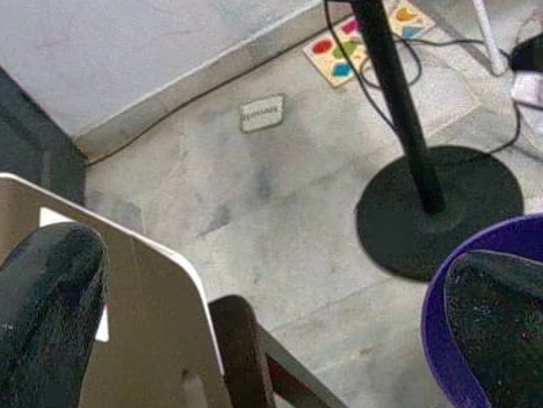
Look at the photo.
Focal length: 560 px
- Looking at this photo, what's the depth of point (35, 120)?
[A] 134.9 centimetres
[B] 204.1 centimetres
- A
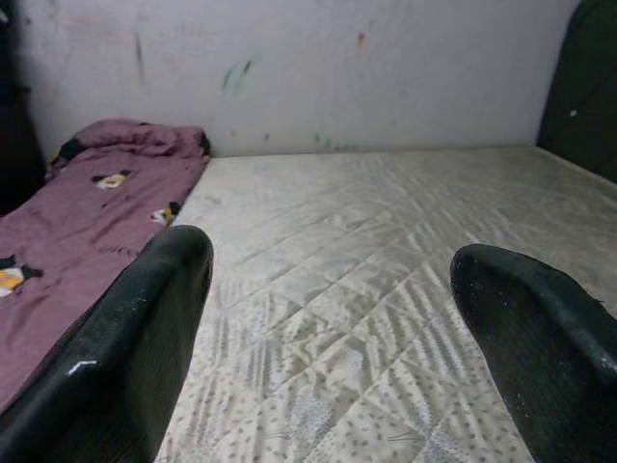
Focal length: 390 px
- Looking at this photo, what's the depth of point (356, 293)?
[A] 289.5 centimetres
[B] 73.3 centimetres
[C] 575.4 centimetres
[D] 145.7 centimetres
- B
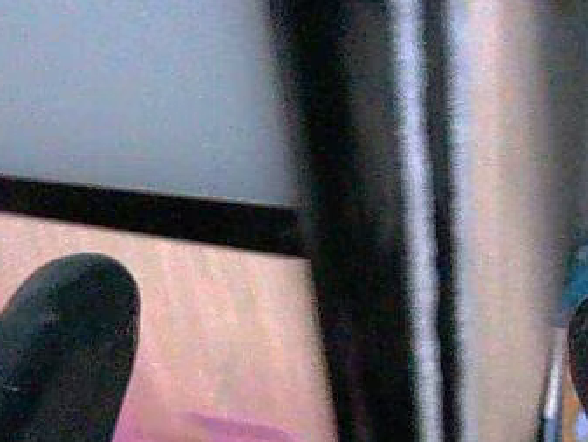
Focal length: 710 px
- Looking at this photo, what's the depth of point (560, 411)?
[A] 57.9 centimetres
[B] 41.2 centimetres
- A
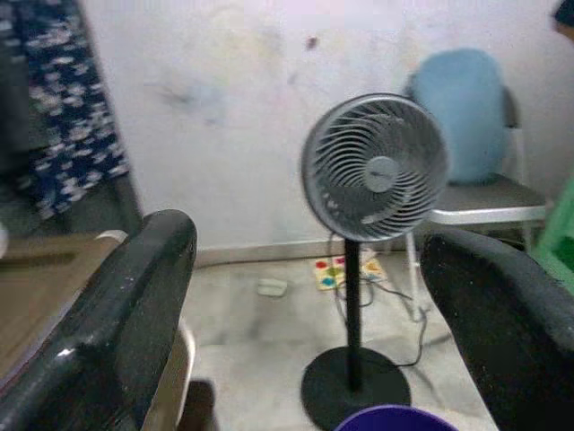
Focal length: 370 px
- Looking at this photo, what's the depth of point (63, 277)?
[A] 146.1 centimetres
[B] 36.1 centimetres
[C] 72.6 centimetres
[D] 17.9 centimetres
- B
